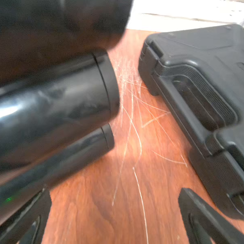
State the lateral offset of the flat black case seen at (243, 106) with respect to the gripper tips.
For the flat black case seen at (243, 106): 136 mm to the right.
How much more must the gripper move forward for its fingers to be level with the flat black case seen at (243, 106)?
Approximately 76 mm.
